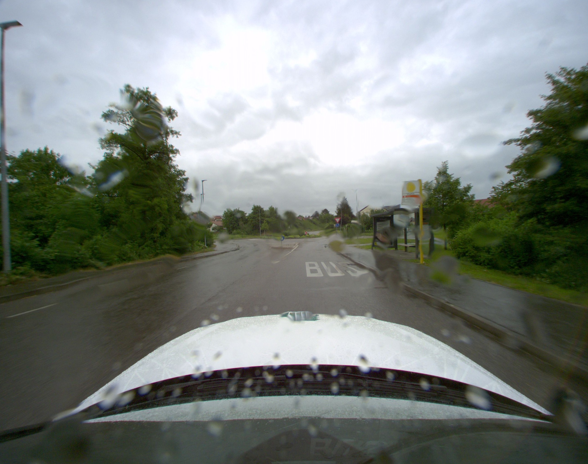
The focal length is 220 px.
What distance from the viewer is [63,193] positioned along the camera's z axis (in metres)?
15.3

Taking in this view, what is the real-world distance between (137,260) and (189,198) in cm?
1462

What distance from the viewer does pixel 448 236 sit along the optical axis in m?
17.2

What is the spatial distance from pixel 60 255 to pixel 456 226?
75.5 ft

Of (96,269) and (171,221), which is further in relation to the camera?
(171,221)

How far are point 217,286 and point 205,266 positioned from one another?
5071mm

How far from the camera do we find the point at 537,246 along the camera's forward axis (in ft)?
26.6

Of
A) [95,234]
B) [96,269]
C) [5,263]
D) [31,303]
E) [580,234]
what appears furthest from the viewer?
[95,234]

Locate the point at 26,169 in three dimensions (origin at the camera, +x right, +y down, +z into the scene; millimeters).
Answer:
(-10558, -2347, 8558)

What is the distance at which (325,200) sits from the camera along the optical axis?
29078 millimetres

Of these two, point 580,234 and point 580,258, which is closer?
point 580,234

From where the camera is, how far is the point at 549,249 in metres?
9.15

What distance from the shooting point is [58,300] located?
556cm

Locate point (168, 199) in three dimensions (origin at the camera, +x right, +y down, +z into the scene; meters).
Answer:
(-9.30, -2.21, 15.75)

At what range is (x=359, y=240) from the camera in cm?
3390

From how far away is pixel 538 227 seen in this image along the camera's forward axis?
6.57 m

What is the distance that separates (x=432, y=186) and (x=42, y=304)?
22.8m

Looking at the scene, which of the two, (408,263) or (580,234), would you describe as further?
(408,263)

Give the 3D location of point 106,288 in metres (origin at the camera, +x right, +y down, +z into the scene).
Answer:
(-5.93, 1.76, 6.80)

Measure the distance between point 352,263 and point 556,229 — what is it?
270 inches

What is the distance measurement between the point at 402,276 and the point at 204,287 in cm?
608

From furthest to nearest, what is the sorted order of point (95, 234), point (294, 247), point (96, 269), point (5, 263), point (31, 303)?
1. point (294, 247)
2. point (95, 234)
3. point (96, 269)
4. point (5, 263)
5. point (31, 303)

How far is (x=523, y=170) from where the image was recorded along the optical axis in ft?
20.2
